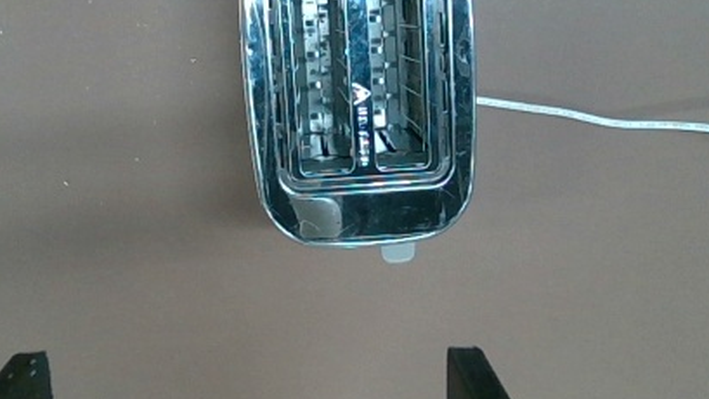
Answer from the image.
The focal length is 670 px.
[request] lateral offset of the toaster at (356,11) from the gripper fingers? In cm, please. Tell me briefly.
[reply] For the toaster: 5.5 centimeters to the right.
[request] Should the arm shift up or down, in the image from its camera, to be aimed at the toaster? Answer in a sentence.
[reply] The gripper should go up.
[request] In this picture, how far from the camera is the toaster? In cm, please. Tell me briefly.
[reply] Approximately 44.5 centimeters.
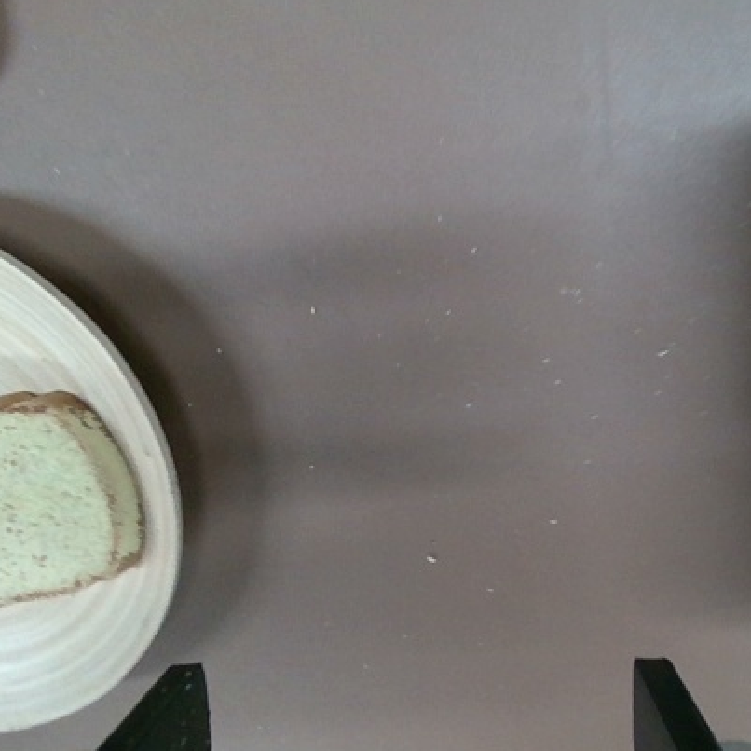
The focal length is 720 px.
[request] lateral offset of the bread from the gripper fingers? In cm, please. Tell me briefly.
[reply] For the bread: 22.4 centimeters to the left.
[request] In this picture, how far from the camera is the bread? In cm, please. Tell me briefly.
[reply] Approximately 36.9 centimeters.
